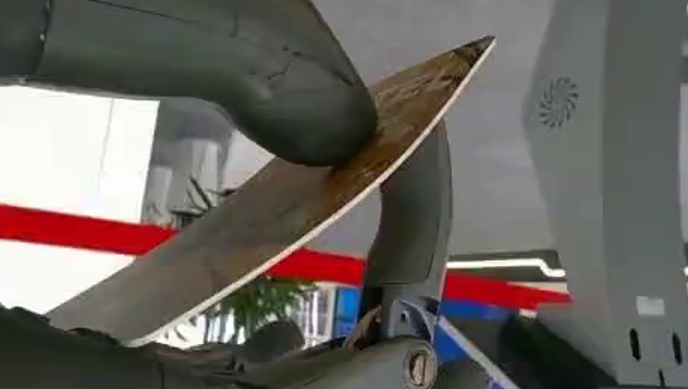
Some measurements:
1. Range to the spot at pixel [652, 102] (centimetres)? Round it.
Approx. 111 centimetres.
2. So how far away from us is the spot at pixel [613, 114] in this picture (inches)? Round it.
Approx. 42 inches.
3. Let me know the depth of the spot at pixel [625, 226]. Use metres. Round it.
Approx. 1.05 metres.
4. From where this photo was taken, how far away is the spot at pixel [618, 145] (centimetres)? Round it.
Approx. 107 centimetres.
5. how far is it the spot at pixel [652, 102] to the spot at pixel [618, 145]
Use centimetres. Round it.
Approx. 12 centimetres.
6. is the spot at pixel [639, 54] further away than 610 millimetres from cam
Yep.
